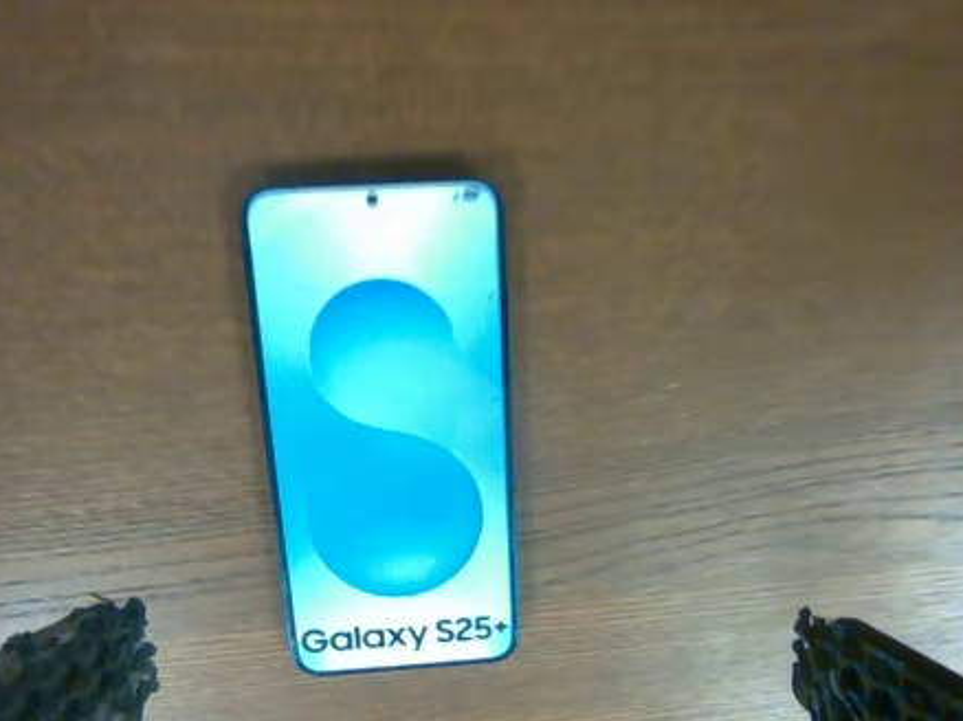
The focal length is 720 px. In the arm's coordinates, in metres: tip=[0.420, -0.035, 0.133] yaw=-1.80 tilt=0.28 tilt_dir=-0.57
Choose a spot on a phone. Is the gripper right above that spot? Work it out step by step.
Phone: pixel (379, 293)
Going straight down, the gripper lands at: (445, 423)
Gap right in the image ≈ -0.020 m
Gap up in the image ≈ 0.041 m
Image right, in the arm's axes = (cos(yaw), sin(yaw)) = (cos(-1.80), sin(-1.80)) = (-0.227, -0.974)
Image up, in the arm's axes = (-sin(yaw), cos(yaw)) = (0.974, -0.227)
Move = gap right * image right + gap up * image up = -0.020 * (-0.227, -0.974) + 0.041 * (0.974, -0.227) = (0.044, 0.010) m
Goal = tip + move = (0.420, -0.035) + (0.044, 0.010) = (0.464, -0.025) m
Length of the move = sqrt(0.044^2 + 0.010^2) = 0.045 m
Lined up (within 0.02 m)? 0.045 >= 0.02, so no
